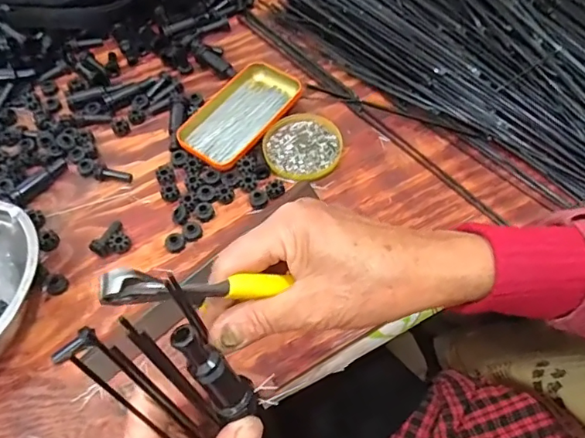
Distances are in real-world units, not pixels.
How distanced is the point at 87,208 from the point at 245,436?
35.0 centimetres

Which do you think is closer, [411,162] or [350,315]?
[350,315]

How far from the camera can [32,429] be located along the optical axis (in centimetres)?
42.5

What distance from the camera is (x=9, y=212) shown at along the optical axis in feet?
1.595

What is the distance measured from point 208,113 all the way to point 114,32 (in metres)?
0.198

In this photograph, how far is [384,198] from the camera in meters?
0.525

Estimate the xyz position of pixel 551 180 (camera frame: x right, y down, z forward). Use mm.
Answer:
(267, -40, 531)

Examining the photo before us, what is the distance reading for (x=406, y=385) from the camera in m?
0.622

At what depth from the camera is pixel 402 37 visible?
614 mm

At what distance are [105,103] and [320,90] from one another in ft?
0.825

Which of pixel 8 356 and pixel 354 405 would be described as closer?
pixel 8 356

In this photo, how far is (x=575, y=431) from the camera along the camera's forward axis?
0.781m

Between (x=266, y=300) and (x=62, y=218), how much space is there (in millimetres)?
350

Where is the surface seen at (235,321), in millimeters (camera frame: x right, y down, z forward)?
(-30, 54, 269)

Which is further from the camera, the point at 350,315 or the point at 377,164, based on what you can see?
the point at 377,164

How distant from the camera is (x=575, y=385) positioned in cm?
76.8

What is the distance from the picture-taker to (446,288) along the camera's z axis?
25.2 cm

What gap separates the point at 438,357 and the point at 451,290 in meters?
0.993

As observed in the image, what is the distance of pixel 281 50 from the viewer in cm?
65.5

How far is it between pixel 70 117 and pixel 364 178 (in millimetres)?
342

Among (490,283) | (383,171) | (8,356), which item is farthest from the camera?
(383,171)

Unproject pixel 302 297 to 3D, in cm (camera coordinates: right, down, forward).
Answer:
(0.5, 4.0, 26.1)

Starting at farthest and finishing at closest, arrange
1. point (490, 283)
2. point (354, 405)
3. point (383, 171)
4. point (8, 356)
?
point (354, 405) > point (383, 171) > point (8, 356) > point (490, 283)
